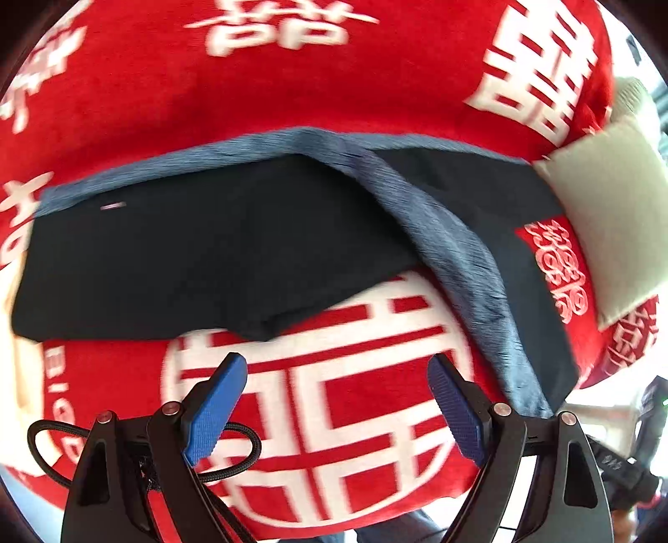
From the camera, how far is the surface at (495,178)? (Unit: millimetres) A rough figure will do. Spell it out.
three hundred seven millimetres

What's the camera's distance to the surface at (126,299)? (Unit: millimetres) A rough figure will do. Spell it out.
one hundred seventy-three millimetres

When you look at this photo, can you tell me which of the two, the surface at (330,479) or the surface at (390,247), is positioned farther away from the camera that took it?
the surface at (390,247)

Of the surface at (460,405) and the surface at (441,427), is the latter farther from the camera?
yes

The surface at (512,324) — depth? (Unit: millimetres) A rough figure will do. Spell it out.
one hundred ninety-seven millimetres

